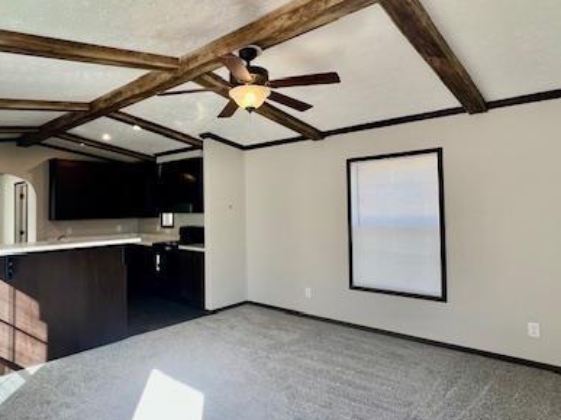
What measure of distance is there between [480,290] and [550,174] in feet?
4.05

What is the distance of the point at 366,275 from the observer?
469cm

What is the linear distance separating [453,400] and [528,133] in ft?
7.87

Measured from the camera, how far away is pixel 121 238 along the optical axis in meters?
4.39

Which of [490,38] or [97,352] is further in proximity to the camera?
[97,352]

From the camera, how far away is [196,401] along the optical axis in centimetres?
293

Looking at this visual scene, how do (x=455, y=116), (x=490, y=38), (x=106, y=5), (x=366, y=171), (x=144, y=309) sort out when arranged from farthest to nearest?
(x=144, y=309)
(x=366, y=171)
(x=455, y=116)
(x=490, y=38)
(x=106, y=5)

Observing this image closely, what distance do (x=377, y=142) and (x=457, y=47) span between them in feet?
5.65

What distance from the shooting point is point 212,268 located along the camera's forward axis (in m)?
5.41

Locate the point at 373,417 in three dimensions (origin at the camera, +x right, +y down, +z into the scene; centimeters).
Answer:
(64, 146, 277)

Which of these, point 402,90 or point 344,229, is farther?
point 344,229

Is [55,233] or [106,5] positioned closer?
[106,5]

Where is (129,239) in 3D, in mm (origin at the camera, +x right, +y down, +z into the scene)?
(-1740, 334, 4257)

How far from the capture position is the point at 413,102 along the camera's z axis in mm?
3906

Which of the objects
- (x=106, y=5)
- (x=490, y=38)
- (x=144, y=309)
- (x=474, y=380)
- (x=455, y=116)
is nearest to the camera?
(x=106, y=5)

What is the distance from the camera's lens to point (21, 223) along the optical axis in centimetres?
702

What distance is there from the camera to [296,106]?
3.12 m

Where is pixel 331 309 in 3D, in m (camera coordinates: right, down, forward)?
(0.63, 1.27, 4.98)

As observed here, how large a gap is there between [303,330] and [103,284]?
2.37 meters

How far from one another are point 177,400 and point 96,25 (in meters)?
2.76

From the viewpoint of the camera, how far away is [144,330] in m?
4.61

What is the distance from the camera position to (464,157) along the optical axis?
12.8 ft

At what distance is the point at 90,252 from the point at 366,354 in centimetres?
308
